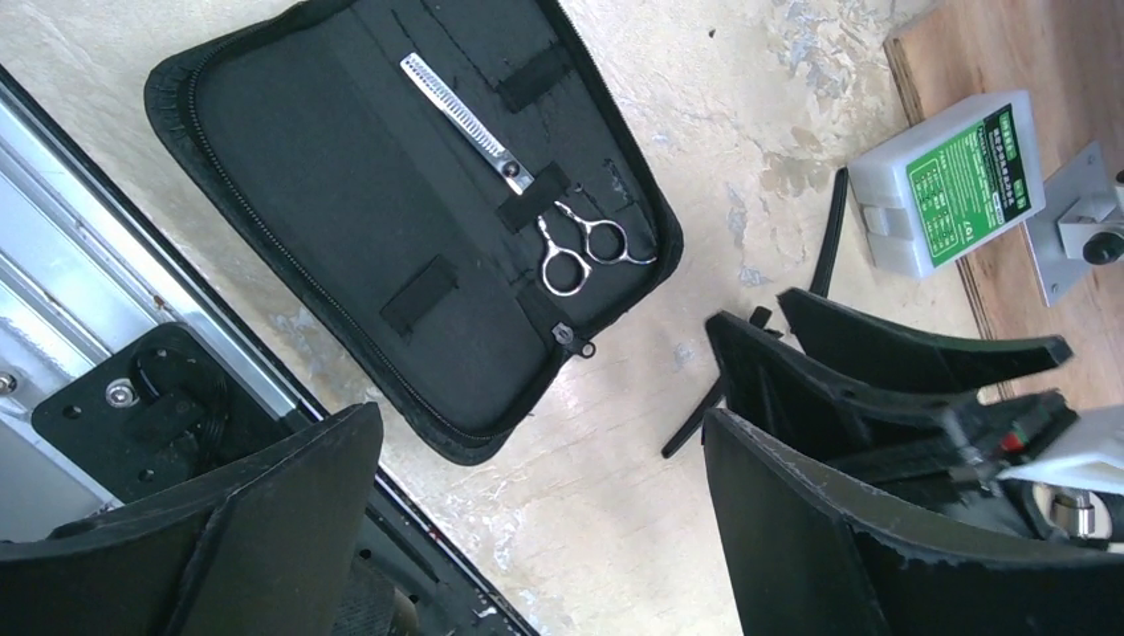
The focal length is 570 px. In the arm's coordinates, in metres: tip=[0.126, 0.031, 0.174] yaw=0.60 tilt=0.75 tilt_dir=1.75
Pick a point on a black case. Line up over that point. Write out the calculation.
Black case: pixel (341, 172)
Going straight down, the gripper lands at: (448, 328)
Gap right in the image ≈ -0.045 m
Gap up in the image ≈ 0.072 m
Image right, in the arm's axes = (cos(yaw), sin(yaw)) = (cos(0.60), sin(0.60)) = (0.825, 0.565)
Image up, in the arm's axes = (-sin(yaw), cos(yaw)) = (-0.565, 0.825)
Move = gap right × image right + gap up × image up = -0.045 × (0.825, 0.565) + 0.072 × (-0.565, 0.825) = (-0.078, 0.034) m
Target = tip + move = (0.126, 0.031) + (-0.078, 0.034) = (0.048, 0.065) m
Length of the move = √((-0.078)² + 0.034²) = 0.085 m
Lined up before the move (within 0.02 m)? 0.085 ≥ 0.02, so no
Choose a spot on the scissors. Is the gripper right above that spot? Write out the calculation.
Scissors: pixel (431, 85)
Going straight down, the gripper lands at: (448, 328)
Gap right in the image ≈ -0.002 m
Gap up in the image ≈ 0.115 m
Image right, in the arm's axes = (cos(yaw), sin(yaw)) = (cos(0.60), sin(0.60)) = (0.825, 0.565)
Image up, in the arm's axes = (-sin(yaw), cos(yaw)) = (-0.565, 0.825)
Move = gap right × image right + gap up × image up = -0.002 × (0.825, 0.565) + 0.115 × (-0.565, 0.825) = (-0.067, 0.094) m
Target = tip + move = (0.126, 0.031) + (-0.067, 0.094) = (0.059, 0.125) m
Length of the move = √((-0.067)² + 0.094²) = 0.115 m
Lined up (within 0.02 m)? 0.115 ≥ 0.02, so no
